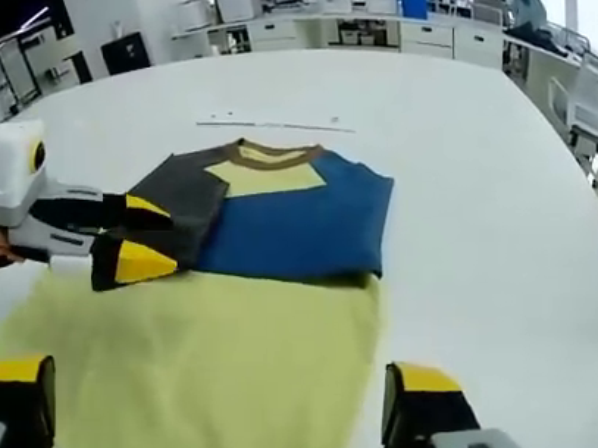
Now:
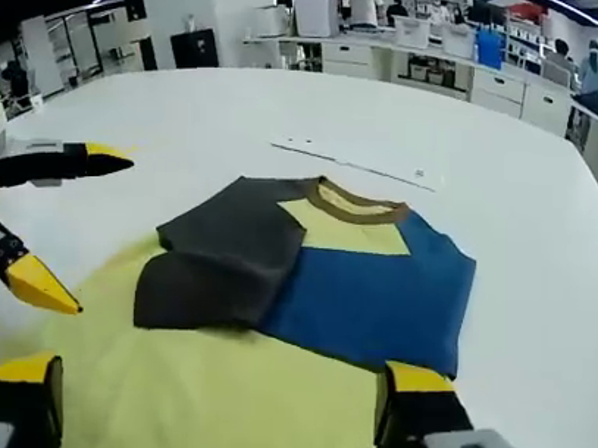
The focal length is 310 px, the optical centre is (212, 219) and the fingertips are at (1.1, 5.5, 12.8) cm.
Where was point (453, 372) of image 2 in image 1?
[378, 270]
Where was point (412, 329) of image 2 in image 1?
[334, 243]
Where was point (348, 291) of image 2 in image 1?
[271, 224]
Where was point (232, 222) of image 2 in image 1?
[164, 191]
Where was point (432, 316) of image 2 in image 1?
[353, 229]
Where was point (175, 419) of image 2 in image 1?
[139, 358]
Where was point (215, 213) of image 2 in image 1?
[148, 188]
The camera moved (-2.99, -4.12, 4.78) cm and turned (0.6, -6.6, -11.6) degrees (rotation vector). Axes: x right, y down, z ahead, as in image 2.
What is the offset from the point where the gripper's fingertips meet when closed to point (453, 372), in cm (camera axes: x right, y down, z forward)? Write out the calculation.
In image 1: (378, 270)
Lens distortion: too large to triangulate
Depth by eye ≈ 15.7 cm
Right of the camera ≈ 17.8 cm
Down from the camera ≈ 11.3 cm
From the fingertips = (right, down, depth) - fingertips = (17.8, 11.3, 15.7) - (1.1, 5.5, 12.8) = (16.7, 5.8, 2.9) cm
If I closed now, would that point be between the fingertips? no
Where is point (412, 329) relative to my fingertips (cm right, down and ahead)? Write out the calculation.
In image 1: (334, 243)
Lens distortion: too large to triangulate
Depth by eye ≈ 20.4 cm
Right of the camera ≈ 16.3 cm
Down from the camera ≈ 9.0 cm
From the fingertips = (right, down, depth) - fingertips = (16.3, 9.0, 20.4) - (1.1, 5.5, 12.8) = (15.2, 3.5, 7.6) cm
If I closed now, would that point be between the fingertips? no
